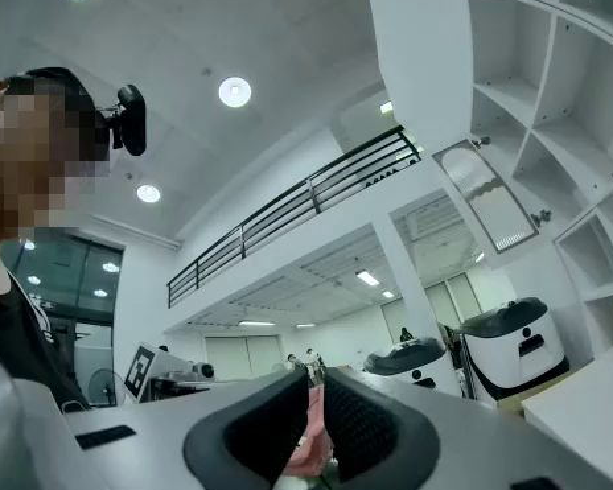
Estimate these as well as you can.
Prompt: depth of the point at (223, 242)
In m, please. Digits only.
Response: 4.17

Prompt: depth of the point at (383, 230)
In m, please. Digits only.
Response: 2.13

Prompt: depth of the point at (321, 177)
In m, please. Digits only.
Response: 3.20

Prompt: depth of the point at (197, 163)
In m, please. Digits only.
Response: 4.13

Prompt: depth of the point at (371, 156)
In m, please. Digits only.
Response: 2.81

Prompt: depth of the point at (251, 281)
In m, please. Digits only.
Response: 3.12

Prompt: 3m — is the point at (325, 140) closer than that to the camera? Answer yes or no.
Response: No.

